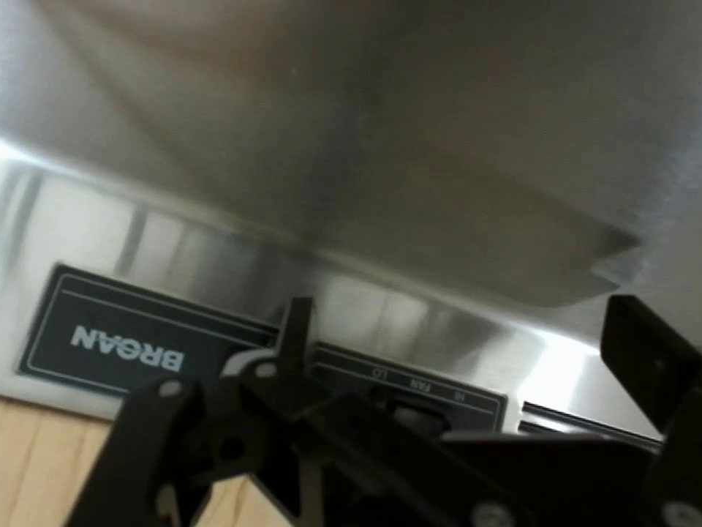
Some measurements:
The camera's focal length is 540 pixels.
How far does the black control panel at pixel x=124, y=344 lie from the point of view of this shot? 15.1cm
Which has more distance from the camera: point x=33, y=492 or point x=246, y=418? point x=33, y=492
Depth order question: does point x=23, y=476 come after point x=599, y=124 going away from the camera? yes
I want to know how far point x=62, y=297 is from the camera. 14.8cm
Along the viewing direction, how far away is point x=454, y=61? 9.6cm
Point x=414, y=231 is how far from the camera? 15.0cm
